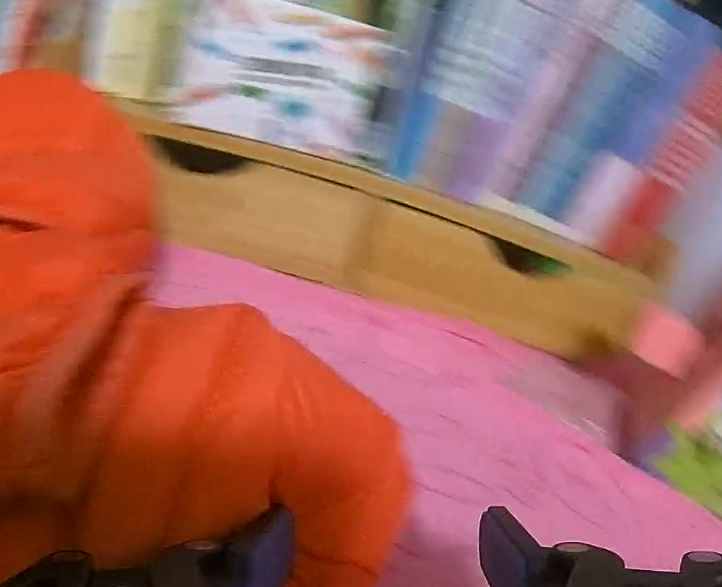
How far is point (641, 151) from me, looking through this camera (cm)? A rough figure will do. That's 45 centimetres.
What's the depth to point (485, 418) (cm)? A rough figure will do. Depth: 33 centimetres.
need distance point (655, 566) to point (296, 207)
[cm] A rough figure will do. About 30 centimetres.
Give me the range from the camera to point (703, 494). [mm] Approximately 310 millimetres.
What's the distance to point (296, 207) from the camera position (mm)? Point (296, 207) sits about 400 millimetres away.
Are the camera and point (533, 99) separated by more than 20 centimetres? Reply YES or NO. YES
